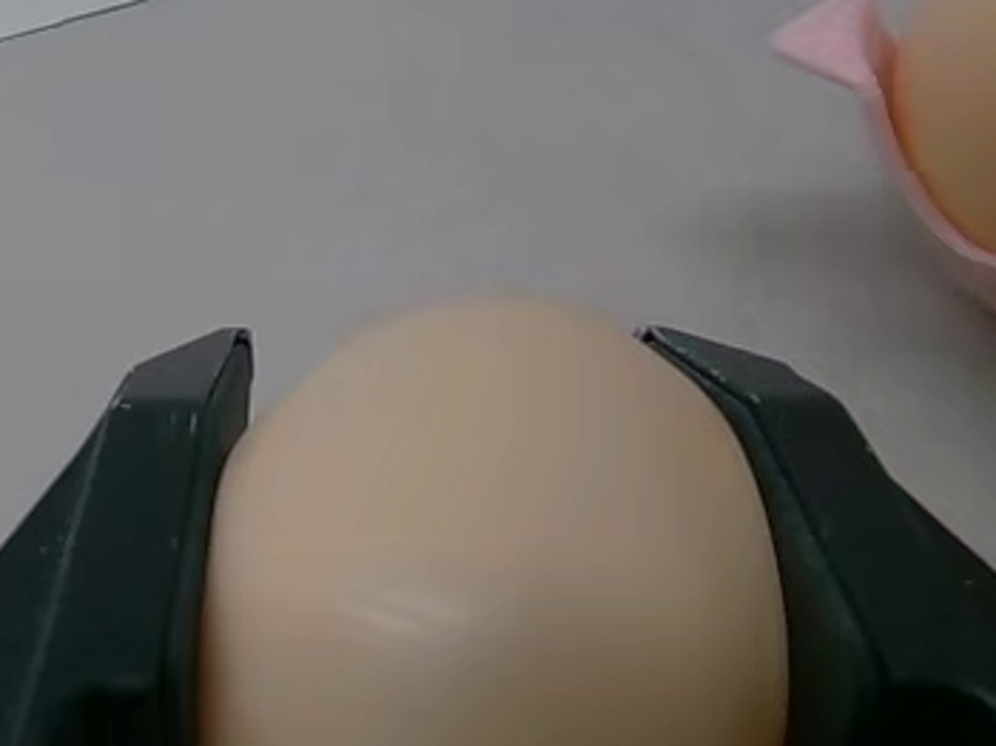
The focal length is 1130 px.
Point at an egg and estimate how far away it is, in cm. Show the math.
Location: (490, 684)
Endpoints: (203, 626), (783, 626)
Apparent span = 783 - 203 = 580 px
Real span ≈ 3.4 cm
Depth = focal length · real span / apparent span = 1130 · 3.4 / 580 = 6.6 cm
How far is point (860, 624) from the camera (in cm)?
6.2
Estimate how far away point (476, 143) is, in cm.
14.2
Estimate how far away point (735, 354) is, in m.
0.100
